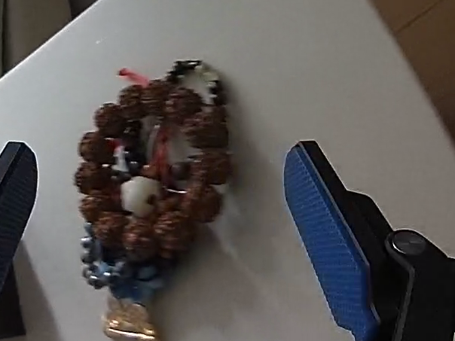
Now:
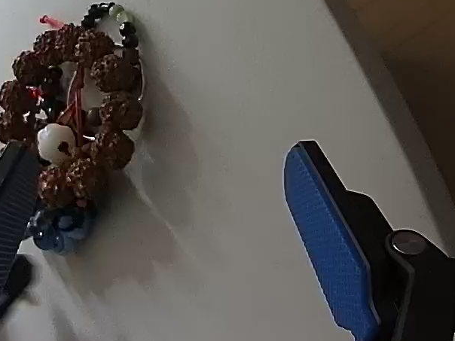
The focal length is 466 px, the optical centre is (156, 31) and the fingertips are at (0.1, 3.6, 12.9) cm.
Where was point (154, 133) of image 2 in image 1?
[240, 187]
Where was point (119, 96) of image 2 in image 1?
[213, 153]
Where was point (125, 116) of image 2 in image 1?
[217, 171]
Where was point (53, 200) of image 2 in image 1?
[139, 251]
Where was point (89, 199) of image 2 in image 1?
[174, 250]
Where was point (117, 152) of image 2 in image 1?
[208, 206]
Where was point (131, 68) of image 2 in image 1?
[220, 125]
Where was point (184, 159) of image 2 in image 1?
[270, 211]
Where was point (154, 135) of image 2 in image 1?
[241, 189]
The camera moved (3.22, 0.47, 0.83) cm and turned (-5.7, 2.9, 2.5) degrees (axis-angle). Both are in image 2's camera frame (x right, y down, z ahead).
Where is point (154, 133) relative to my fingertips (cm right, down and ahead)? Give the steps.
Same point in image 1: (240, 187)
Lens distortion: too large to triangulate
Estimated depth: about 20.3 cm
Right of the camera = (x - centre x) * depth / focal length = (154 - 156) * 20.3 / 466 = -0.1 cm
Down from the camera = (y - centre y) * depth / focal length = (133 - 31) * 20.3 / 466 = 4.4 cm
Offset = (right, down, depth) - fingertips = (-0.1, 4.4, 20.3) - (0.1, 3.6, 12.9) = (-0.2, 0.8, 7.4) cm
Between the fingers? no
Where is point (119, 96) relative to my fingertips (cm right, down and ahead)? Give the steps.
Same point in image 1: (213, 153)
Lens distortion: small
Without the rotation = (213, 153) rotated by (5.7, -2.9, -2.5) degrees = (192, 102)
Parallax in x = 192 - 119 = 73 px
Pixels from centre = 192 - 156 = 36 px
Depth = (focal length * move right - pixels from centre * move ahead) / parallax = (466 * 3.22 - 36 * 0.83) / 73 = (1500.52 - 29.88) / 73 = 1470.64 / 73 = 20.1 cm
Right of the camera = (x - centre x) * depth / focal length = (119 - 156) * 20.1 / 466 = -1.6 cm
Down from the camera = (y - centre y) * depth / focal length = (96 - 31) * 20.1 / 466 = 2.8 cm
Offset = (right, down, depth) - fingertips = (-1.6, 2.8, 20.1) - (0.1, 3.6, 12.9) = (-1.7, -0.8, 7.2) cm
Between the fingers? no
